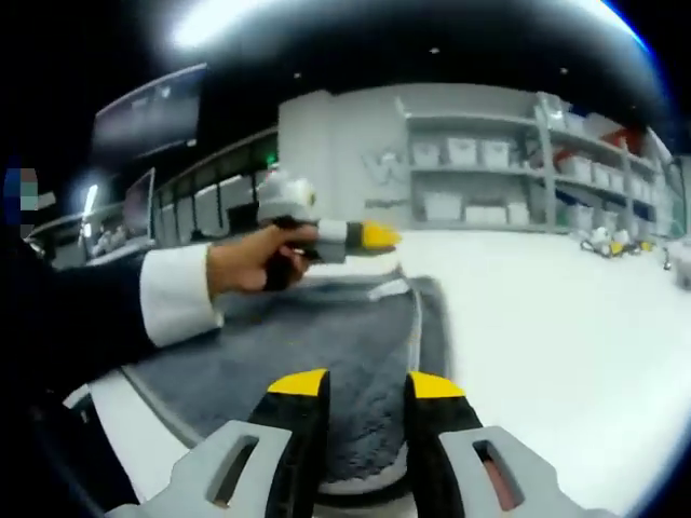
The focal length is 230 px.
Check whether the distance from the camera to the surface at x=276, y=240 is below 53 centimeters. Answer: yes
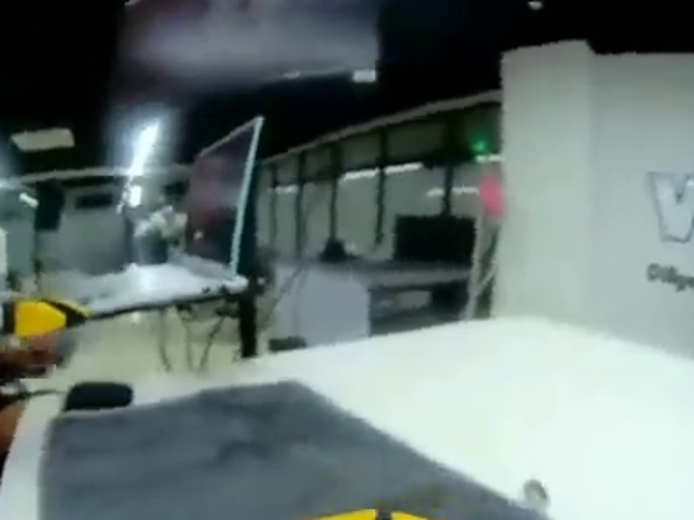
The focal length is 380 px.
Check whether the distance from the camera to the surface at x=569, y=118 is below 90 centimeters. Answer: no
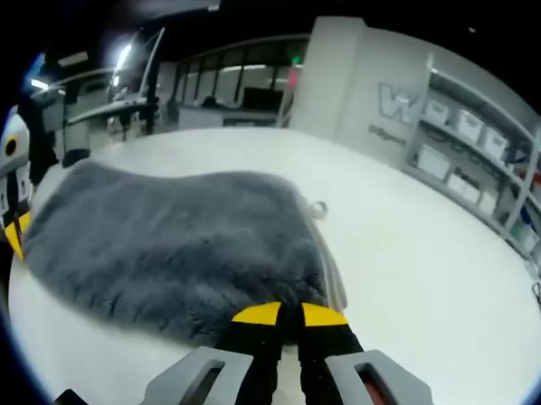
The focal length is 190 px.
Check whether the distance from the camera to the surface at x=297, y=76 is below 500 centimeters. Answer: yes
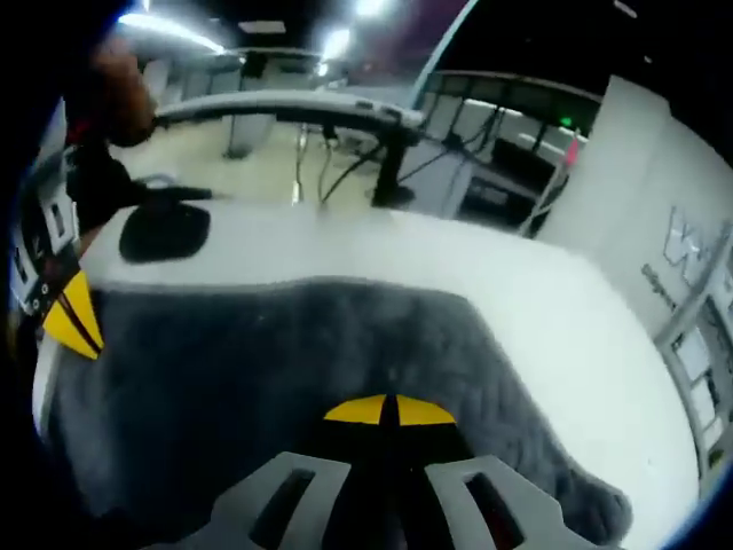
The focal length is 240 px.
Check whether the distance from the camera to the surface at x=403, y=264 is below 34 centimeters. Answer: yes
